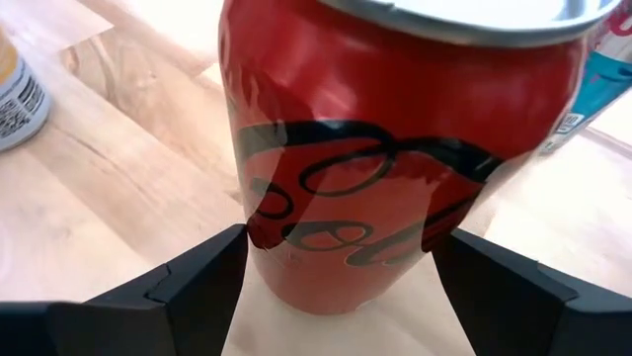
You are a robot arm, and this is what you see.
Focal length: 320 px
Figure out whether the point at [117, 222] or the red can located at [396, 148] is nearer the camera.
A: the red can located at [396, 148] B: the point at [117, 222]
A

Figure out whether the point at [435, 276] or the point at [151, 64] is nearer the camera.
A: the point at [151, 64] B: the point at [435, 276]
B

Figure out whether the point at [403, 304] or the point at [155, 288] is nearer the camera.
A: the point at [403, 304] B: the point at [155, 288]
B

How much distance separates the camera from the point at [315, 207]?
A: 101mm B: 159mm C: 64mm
C

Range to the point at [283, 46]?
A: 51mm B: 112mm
A

